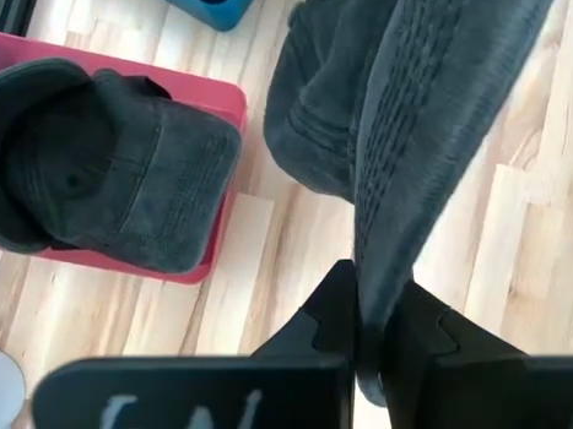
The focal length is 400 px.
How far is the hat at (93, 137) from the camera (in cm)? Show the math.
Physical span ≈ 16.2 cm
Edge pixels: (69, 247), (108, 70)
Apparent span = √((108 - 69)² + (247 - 70)²) = 181 px
Depth = focal length · physical span / apparent span = 400 · 16.2 / 181 = 35.8 cm
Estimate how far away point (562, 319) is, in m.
0.453
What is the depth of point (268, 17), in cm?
43.7
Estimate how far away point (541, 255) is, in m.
0.454
